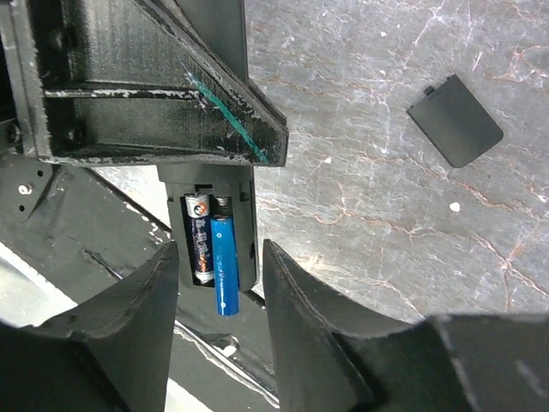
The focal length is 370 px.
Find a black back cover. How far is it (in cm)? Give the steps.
Position in the image: (456, 120)
Endpoints: (426, 88), (482, 154)
Span in pixels = √((482 − 426)² + (154 − 88)²) = 87 px
True span ≈ 6.0 cm
Distance = focal length × true span ÷ span in pixels = 370 × 6.0 ÷ 87 = 25.5 cm
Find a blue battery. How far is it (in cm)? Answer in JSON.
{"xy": [224, 267], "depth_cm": 15.8}
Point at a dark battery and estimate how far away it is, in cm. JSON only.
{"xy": [199, 241], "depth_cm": 15.9}
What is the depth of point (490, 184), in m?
0.264
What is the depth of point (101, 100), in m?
0.127
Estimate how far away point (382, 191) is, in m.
0.281
